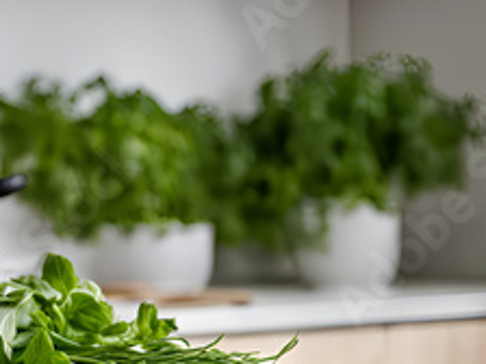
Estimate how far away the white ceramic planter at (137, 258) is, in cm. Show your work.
Edges: (80, 259), (214, 255)
True span ≈ 24.4 cm
Span in the image = sqrt((214 - 80)^2 + (259 - 255)^2) = 134 px
Focal length ≈ 1620 px
Distance = focal length * true span / span in the image = 1620 * 24.4 / 134 = 295.0 cm
